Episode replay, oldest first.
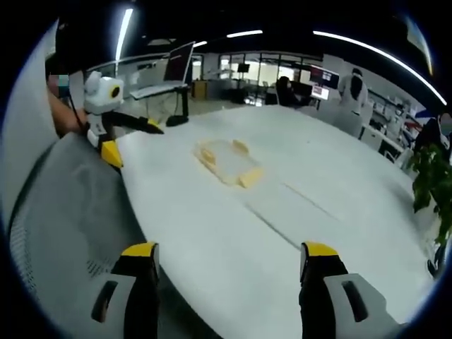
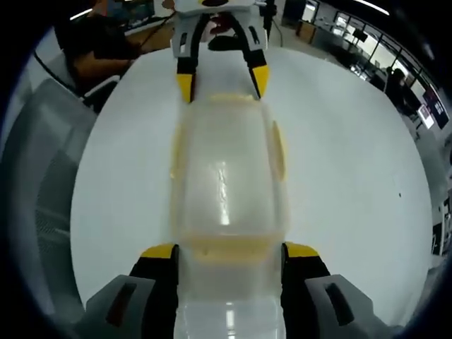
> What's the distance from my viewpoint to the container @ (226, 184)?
0.5 ft
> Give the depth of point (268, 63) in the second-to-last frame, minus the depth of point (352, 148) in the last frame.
12.2 ft
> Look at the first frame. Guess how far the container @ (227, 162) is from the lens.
1.2 ft
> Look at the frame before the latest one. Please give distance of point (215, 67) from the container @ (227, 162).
18.8 ft
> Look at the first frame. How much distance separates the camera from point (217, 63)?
14.7 ft
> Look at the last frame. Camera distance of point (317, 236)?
0.4 ft
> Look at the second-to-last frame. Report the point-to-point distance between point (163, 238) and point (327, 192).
1.1 ft
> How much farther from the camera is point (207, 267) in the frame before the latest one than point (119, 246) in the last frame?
0.2 ft
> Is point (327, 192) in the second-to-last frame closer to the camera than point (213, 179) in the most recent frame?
no
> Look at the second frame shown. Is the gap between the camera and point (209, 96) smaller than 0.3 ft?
no
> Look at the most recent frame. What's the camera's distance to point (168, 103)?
0.6 ft
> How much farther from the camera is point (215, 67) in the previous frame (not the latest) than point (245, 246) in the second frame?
14.5 ft
